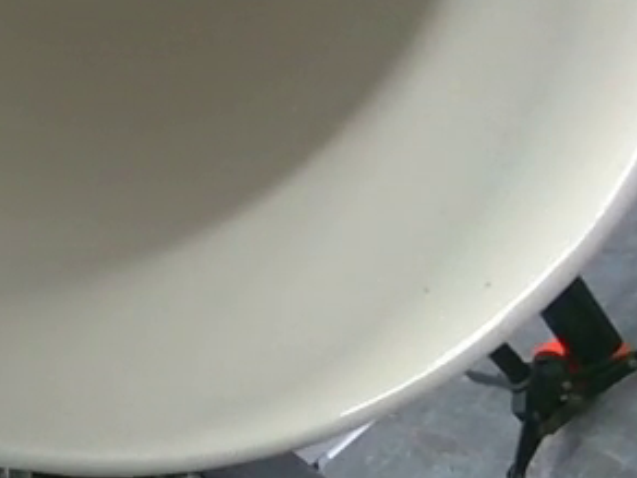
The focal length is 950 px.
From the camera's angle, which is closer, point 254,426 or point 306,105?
point 254,426

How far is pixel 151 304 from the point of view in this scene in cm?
9.4

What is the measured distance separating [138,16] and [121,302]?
49 mm

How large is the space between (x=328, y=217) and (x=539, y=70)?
2.4cm

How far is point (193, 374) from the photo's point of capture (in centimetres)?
8.8

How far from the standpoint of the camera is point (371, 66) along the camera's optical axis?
4.29 inches

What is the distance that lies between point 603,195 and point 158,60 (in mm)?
60

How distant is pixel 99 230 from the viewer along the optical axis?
10.1 centimetres

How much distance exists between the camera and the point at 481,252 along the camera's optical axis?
0.089 m

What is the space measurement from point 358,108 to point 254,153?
0.013 metres

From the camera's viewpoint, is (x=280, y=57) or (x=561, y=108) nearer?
(x=561, y=108)

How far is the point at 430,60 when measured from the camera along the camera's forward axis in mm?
104

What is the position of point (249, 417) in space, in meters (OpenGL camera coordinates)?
(-0.006, -0.016, -0.084)

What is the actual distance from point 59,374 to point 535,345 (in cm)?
64.9

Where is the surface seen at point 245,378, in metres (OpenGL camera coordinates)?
(-0.007, -0.013, -0.087)

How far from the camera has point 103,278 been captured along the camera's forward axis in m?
0.096

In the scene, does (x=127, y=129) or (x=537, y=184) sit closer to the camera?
(x=537, y=184)

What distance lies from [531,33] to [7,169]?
0.056m

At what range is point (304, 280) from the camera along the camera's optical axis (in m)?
0.096

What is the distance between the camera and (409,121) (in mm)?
103

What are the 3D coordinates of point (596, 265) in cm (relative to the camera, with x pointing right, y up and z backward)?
(19.8, -1.9, -75.6)
